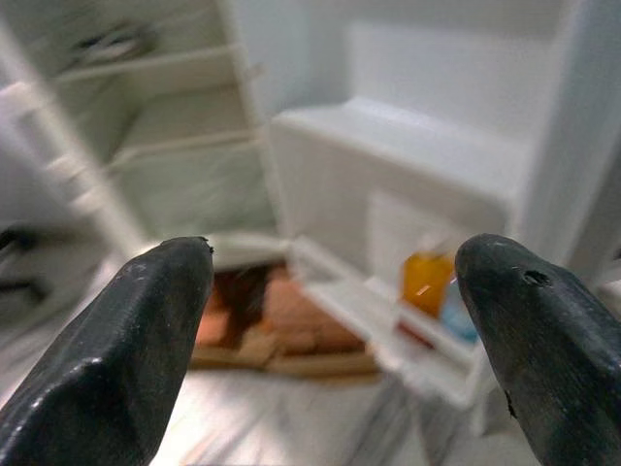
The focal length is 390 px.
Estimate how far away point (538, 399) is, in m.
0.069
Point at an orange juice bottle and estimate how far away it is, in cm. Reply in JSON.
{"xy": [428, 269], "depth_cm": 48.7}
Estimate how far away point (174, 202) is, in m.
0.871
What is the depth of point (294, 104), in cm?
50.6
